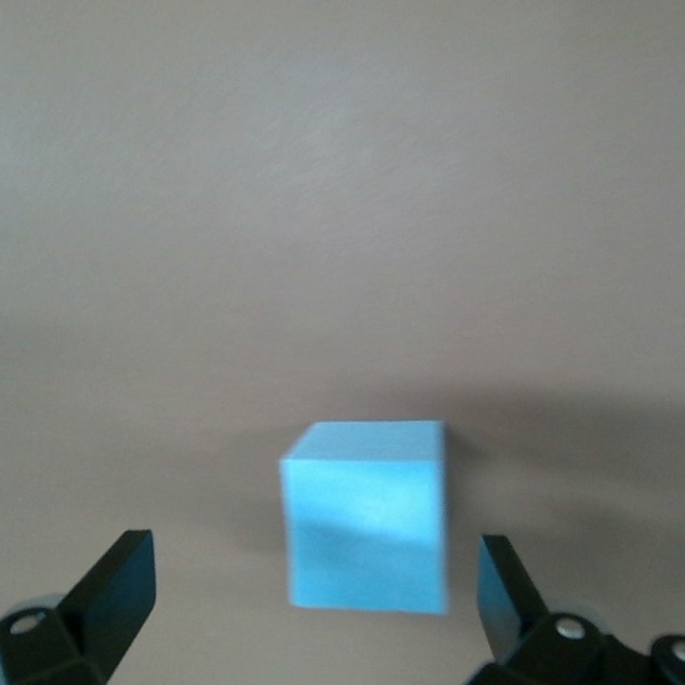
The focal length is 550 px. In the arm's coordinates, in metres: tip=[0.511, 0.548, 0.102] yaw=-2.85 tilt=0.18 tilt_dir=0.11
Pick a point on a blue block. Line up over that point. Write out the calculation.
Blue block: pixel (368, 535)
Where the gripper would land: (346, 497)
Offset right in the picture ≈ 0.008 m
Offset up in the picture ≈ -0.015 m
Picture right, in the arm's axes = (cos(yaw), sin(yaw)) = (cos(-2.85), sin(-2.85)) = (-0.958, -0.287)
Picture up, in the arm's axes = (-sin(yaw), cos(yaw)) = (0.287, -0.958)
Move = offset right * picture right + offset up * picture up = 0.008 * (-0.958, -0.287) + (-0.015) * (0.287, -0.958) = (-0.012, 0.012) m
Target = tip + move = (0.511, 0.548) + (-0.012, 0.012) = (0.499, 0.560) m
Length of the move = sqrt((-0.012)^2 + 0.012^2) = 0.017 m
Already lined up (within 0.02 m)? 0.017 < 0.02, so yes
